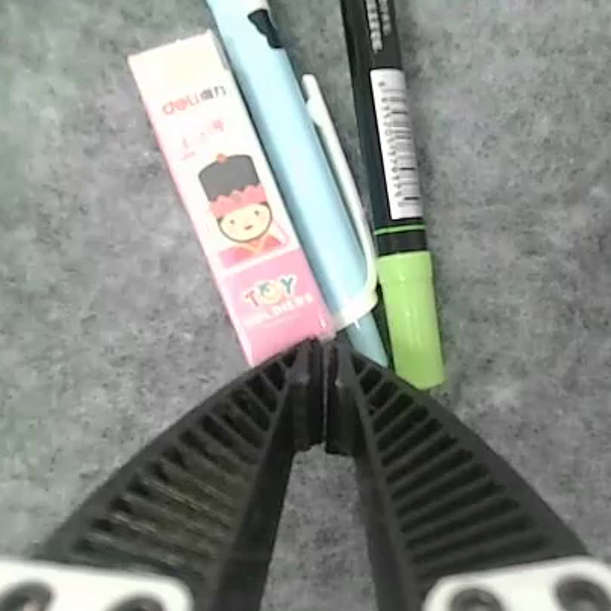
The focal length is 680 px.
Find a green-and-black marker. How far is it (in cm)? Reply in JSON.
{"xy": [381, 150], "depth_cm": 12.8}
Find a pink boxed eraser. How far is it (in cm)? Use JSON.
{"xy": [230, 215], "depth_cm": 12.0}
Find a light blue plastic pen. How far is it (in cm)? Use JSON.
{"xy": [274, 121], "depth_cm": 12.7}
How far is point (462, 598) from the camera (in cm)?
7.0
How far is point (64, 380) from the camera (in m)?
0.13
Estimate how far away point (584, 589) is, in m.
0.07
